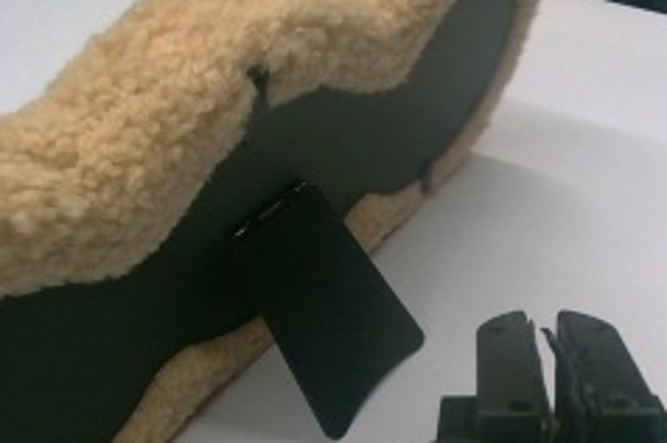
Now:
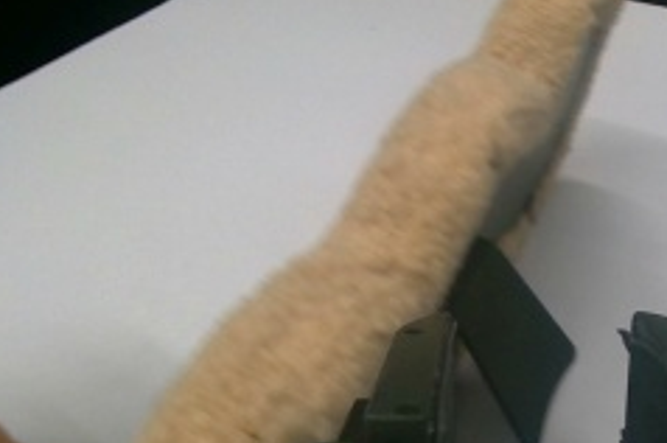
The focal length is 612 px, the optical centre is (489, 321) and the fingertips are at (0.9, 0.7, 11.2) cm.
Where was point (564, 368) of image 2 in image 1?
[406, 355]
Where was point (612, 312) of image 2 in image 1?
[479, 298]
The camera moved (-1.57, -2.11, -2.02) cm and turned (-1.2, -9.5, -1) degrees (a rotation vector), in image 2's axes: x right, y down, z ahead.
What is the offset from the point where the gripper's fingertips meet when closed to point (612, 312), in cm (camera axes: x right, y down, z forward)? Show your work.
In image 1: (479, 298)
Lens distortion: small
With the camera's turn undone = (479, 298) rotated by (1.2, 9.5, 1) degrees = (582, 286)
Shift in x = 582 - 612 = -30 px
Pixels from centre = 582 - 489 = 93 px
Depth = (focal length * move right - pixels from centre * move ahead) / shift = (612 * (-1.57) - 93 * (-2.02)) / (-30) = (-960.84 - (-187.86)) / (-30) = -772.98 / (-30) = 25.8 cm
Right of the camera = (x - centre x) * depth / focal length = (612 - 489) * 25.8 / 612 = 5.2 cm
Down from the camera = (y - centre y) * depth / focal length = (312 - 321) * 25.8 / 612 = -0.4 cm
Offset = (right, down, depth) - fingertips = (5.2, -0.4, 25.8) - (0.9, 0.7, 11.2) = (4.3, -1.1, 14.6) cm
Would the fingertips close on that exact spot? no
